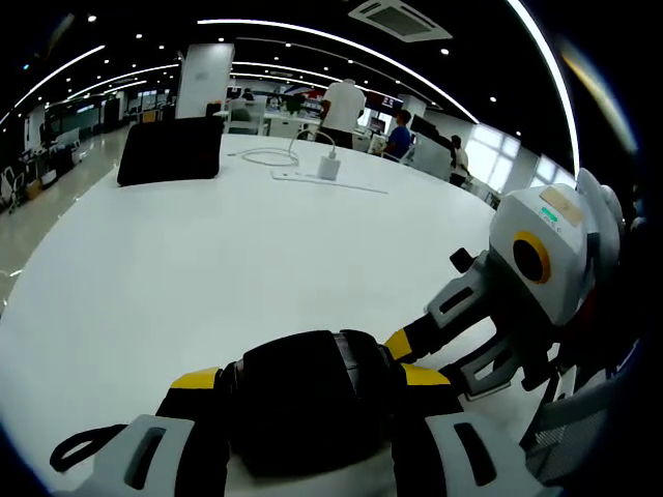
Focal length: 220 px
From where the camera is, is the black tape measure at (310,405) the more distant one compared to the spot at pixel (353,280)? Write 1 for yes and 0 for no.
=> 0
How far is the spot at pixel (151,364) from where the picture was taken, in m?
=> 0.113m
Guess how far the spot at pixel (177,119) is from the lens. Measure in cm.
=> 31.2cm
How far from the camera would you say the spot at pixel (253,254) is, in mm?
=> 233mm
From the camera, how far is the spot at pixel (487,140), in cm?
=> 375.1cm
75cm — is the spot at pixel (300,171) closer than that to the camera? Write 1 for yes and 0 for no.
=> 1
